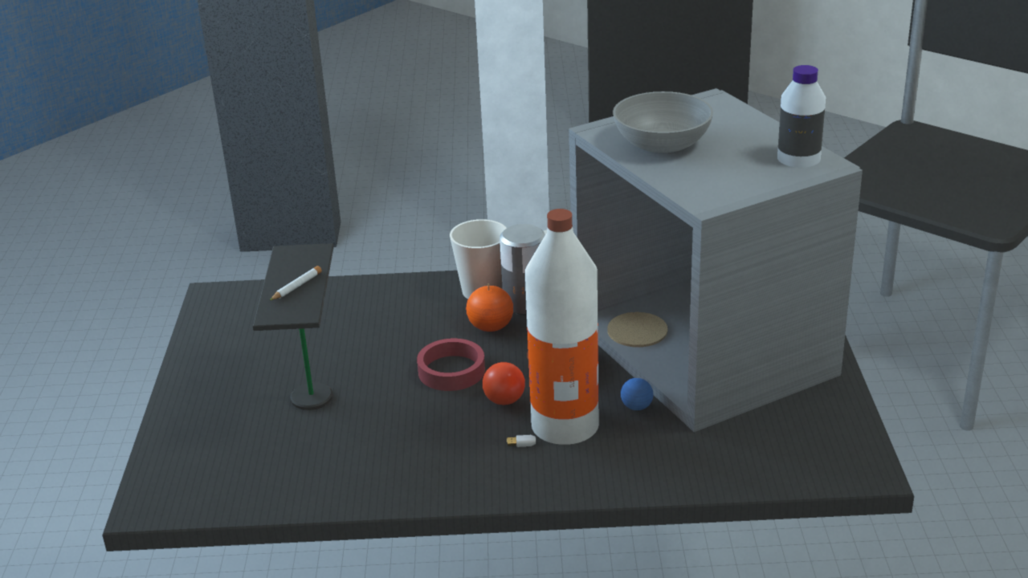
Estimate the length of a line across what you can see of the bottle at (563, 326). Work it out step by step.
Physical span ≈ 8.5 cm
Endpoints: (527, 327), (596, 326)
Span in the image = √((596 − 527)² + (327 − 326)²) = 69 px
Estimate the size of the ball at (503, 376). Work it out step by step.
Physical span ≈ 5.5 cm
Endpoints: (503, 362), (503, 404)
Span in the image = 404 − 362 = 42 px
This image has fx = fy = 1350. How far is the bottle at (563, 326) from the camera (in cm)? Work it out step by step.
Depth = focal length × physical span / span in the image = 1350 × 8.5 / 69 = 166.3 cm
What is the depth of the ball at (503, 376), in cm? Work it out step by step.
Depth = focal length × physical span / span in the image = 1350 × 5.5 / 42 = 176.8 cm
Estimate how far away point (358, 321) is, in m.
1.998
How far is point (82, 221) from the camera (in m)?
3.791
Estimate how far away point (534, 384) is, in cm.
170.5
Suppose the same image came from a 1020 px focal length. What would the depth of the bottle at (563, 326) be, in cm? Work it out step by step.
Depth = focal length × physical span / span in the image = 1020 × 8.5 / 69 = 125.7 cm
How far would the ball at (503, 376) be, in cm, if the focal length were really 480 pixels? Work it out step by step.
Depth = focal length × physical span / span in the image = 480 × 5.5 / 42 = 62.9 cm
